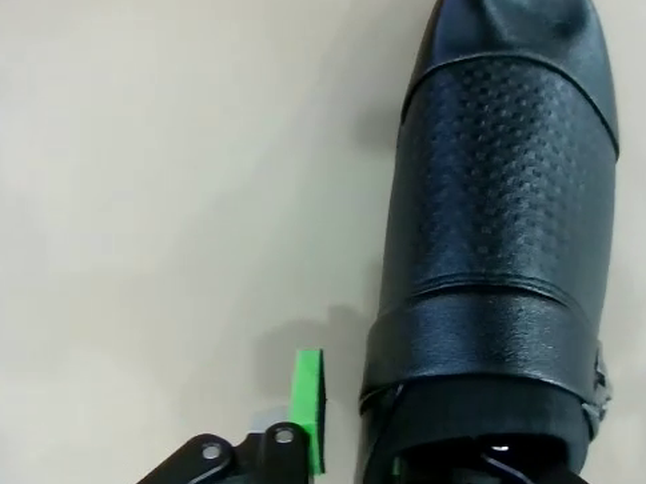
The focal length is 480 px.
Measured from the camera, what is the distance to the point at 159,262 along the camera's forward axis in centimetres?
20.3

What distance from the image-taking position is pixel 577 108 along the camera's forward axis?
142 millimetres

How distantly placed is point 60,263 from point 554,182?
0.209 meters

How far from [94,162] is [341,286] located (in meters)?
0.122

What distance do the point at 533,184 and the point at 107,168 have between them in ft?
0.561

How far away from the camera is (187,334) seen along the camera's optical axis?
0.208 metres

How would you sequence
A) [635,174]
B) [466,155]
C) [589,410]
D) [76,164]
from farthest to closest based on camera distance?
[76,164]
[635,174]
[466,155]
[589,410]

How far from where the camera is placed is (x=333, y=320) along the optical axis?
20.1 cm

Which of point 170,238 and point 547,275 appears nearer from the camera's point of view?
point 547,275

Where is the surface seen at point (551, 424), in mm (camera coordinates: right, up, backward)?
(52, -42, -97)

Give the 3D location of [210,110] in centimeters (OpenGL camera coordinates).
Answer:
(-4.7, 5.4, -19.2)

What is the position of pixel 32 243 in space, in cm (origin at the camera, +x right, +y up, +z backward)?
(-14.2, -0.1, -20.8)

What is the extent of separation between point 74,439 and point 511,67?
0.267 meters

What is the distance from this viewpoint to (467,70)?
0.467 ft

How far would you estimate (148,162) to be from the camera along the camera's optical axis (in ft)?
0.646

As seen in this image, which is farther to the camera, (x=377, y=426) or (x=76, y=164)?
(x=76, y=164)

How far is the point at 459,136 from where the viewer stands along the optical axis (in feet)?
0.457

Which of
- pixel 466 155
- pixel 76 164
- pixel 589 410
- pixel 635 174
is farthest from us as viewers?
pixel 76 164

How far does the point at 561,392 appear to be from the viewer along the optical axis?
102mm

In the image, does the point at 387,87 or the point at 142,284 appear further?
the point at 142,284

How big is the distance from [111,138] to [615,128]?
0.207 metres

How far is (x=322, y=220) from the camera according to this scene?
0.195 m

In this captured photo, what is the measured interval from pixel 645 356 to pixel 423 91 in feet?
0.538
